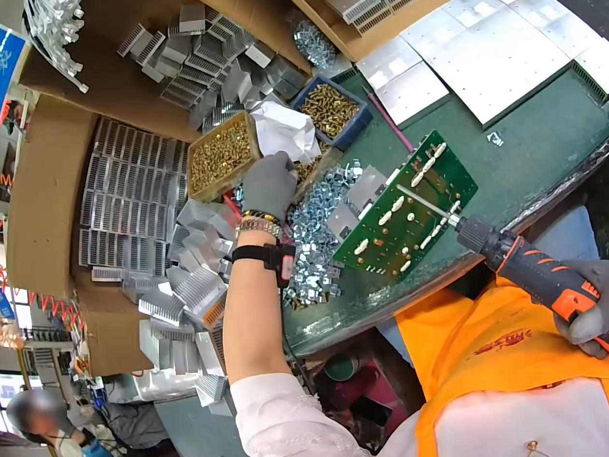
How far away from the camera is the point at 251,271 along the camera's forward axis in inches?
15.51

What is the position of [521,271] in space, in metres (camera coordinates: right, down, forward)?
(0.181, 0.042, 0.201)

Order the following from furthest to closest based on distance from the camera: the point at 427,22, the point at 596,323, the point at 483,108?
the point at 427,22 → the point at 483,108 → the point at 596,323

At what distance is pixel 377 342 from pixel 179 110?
0.864m

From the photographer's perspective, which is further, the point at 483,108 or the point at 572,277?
the point at 483,108

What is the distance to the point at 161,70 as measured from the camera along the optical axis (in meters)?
0.528

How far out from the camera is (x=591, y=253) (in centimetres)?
35.7

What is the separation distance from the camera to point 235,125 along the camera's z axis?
1.942 feet

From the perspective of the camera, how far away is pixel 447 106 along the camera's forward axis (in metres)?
0.425

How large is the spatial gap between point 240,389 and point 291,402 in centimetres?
6.6

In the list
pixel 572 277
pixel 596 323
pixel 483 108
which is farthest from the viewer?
pixel 483 108

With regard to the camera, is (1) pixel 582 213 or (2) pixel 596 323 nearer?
(2) pixel 596 323

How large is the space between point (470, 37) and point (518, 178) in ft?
0.884

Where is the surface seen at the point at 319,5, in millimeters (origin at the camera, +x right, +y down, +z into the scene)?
(12, -478, 509)

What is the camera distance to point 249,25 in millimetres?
412

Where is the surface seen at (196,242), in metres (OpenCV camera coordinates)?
(-0.222, 0.032, 0.580)

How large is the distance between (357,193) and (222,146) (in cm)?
34.6

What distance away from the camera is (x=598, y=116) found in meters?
0.264

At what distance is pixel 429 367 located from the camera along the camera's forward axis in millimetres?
507

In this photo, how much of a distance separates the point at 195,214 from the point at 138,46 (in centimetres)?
39.5

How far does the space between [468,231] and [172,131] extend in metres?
0.640

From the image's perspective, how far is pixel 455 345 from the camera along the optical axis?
1.488 ft
